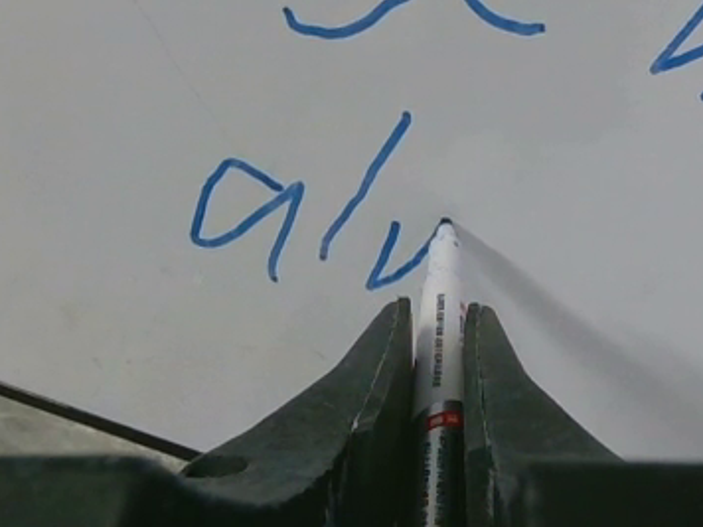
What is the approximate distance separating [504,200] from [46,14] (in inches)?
4.89

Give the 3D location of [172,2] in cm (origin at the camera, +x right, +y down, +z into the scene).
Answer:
(-4.3, -6.3, 19.3)

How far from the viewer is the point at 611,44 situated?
0.170 m

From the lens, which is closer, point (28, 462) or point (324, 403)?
point (28, 462)

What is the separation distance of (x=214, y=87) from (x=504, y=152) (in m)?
0.075

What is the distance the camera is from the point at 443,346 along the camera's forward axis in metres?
0.138

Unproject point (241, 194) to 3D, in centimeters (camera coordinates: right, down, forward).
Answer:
(-2.9, -1.9, 21.6)

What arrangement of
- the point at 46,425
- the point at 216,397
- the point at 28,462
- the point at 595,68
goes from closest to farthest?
the point at 28,462, the point at 595,68, the point at 216,397, the point at 46,425

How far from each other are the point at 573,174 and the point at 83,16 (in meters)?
0.128

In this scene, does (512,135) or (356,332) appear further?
(356,332)

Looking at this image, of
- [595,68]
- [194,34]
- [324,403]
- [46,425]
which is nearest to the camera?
[324,403]

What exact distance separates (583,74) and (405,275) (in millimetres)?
74

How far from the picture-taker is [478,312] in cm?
13.7

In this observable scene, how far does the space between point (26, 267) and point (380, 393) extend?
0.582 ft

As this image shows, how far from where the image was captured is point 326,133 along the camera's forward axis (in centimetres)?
20.0

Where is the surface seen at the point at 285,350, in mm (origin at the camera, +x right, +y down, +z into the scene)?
(-19, 26, 240)

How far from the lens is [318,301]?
0.748 ft

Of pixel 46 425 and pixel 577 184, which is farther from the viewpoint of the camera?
pixel 46 425

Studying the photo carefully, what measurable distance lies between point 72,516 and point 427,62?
16.2 centimetres

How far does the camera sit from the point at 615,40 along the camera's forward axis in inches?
6.67

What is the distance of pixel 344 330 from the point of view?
0.757 feet

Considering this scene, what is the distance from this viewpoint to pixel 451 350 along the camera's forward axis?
136 millimetres

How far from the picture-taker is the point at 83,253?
0.240 m
